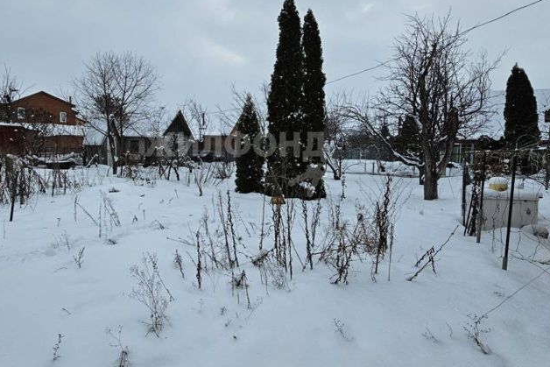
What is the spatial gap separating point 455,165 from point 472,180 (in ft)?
59.6

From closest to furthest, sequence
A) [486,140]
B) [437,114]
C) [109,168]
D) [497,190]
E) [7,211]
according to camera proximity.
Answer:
[7,211]
[497,190]
[437,114]
[109,168]
[486,140]

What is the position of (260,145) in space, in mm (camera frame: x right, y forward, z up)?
(-489, 10474, 1163)

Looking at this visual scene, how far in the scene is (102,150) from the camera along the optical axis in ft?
81.0

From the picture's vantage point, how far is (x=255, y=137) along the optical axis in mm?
10563

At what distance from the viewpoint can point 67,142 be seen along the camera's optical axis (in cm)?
2156

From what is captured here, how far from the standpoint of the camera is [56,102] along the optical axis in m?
32.6

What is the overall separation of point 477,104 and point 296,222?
938 cm

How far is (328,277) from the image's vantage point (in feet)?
12.0

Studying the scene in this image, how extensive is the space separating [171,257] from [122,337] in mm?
1546

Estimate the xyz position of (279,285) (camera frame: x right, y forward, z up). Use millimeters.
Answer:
(24, 3334, -949)

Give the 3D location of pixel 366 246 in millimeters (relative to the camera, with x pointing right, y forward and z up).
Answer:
(1048, 4271, -731)

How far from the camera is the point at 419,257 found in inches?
184

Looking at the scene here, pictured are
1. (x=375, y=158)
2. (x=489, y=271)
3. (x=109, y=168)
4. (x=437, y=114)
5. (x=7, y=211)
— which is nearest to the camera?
(x=489, y=271)

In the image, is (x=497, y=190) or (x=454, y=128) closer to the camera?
(x=497, y=190)

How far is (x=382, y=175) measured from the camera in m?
15.4

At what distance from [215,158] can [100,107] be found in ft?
29.8

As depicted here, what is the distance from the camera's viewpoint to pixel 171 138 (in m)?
13.1

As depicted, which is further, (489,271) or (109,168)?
(109,168)

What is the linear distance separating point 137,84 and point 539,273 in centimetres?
1907

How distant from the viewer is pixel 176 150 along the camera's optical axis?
12.3 metres

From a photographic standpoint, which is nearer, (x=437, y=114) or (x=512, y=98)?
(x=437, y=114)

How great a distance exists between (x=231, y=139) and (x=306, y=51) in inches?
816
